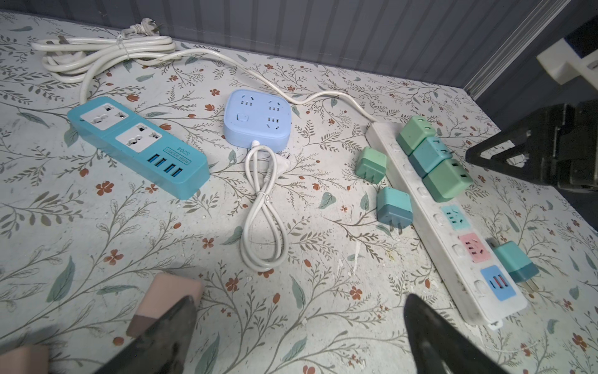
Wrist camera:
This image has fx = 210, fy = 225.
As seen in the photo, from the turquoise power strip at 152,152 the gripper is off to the right.
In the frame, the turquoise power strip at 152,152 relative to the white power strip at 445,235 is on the left.
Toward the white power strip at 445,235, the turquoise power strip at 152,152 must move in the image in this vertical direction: down.
